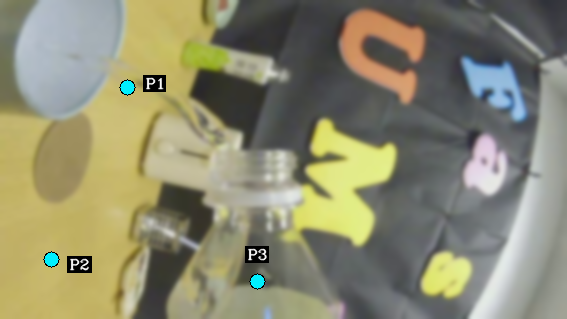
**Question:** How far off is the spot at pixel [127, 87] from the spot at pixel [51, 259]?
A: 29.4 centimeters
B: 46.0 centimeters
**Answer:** A

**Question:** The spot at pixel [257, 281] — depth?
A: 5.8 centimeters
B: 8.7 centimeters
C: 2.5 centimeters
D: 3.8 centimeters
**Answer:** B

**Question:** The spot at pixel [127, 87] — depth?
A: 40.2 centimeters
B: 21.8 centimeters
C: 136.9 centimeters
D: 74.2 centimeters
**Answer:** A

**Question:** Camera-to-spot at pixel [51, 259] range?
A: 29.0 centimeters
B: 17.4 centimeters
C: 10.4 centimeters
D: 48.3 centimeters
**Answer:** A

